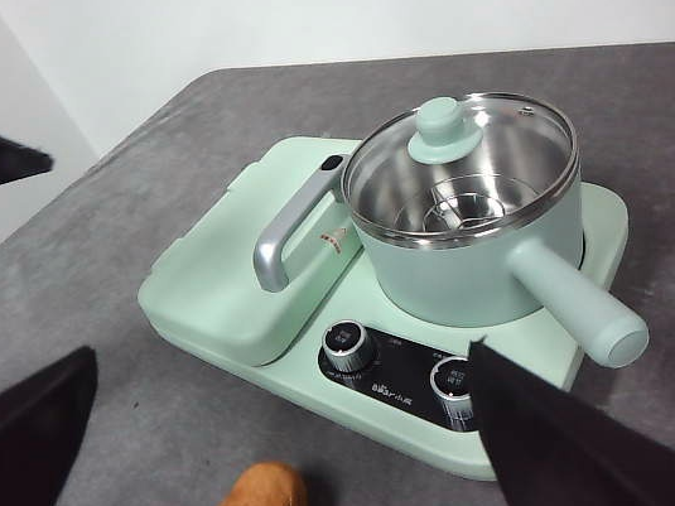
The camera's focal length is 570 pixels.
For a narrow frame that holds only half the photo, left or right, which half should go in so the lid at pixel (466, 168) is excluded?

left

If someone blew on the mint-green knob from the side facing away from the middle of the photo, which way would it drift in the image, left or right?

left

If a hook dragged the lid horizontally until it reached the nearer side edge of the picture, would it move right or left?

right

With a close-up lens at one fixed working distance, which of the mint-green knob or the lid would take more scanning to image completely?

the lid

